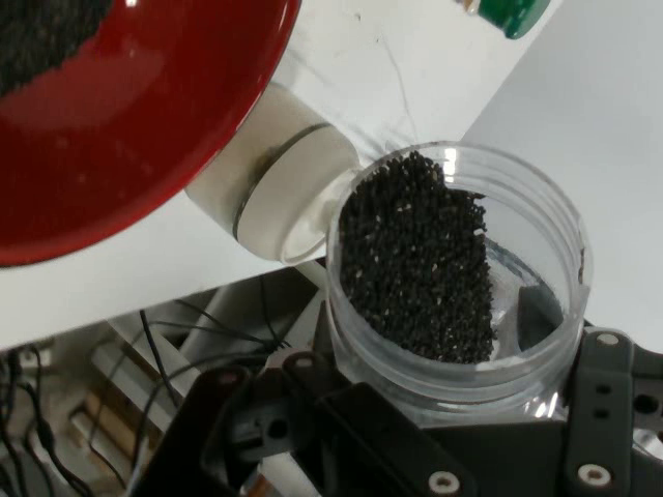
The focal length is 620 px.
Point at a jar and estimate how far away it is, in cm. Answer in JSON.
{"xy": [272, 186], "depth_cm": 30.6}
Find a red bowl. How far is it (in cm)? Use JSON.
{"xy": [111, 132], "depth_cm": 23.6}
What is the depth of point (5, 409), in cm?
69.0
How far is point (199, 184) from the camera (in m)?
0.328
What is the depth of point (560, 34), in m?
1.000
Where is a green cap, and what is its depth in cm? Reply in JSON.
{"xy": [514, 16], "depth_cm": 30.8}
